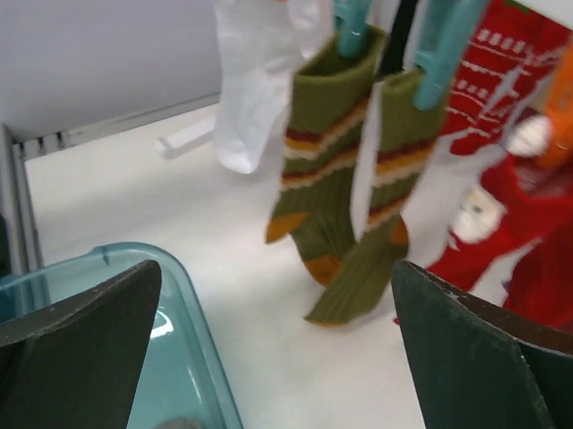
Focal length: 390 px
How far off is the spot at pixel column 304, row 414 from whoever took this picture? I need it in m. 0.394 m
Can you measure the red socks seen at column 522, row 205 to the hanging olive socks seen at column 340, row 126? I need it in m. 0.118 m
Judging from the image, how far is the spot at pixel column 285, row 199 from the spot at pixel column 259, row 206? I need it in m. 0.240 m
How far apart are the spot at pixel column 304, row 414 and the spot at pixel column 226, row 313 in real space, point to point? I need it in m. 0.142 m
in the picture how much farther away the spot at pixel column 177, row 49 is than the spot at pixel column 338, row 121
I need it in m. 0.441 m
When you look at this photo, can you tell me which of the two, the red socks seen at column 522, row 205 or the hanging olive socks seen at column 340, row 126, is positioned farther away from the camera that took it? the hanging olive socks
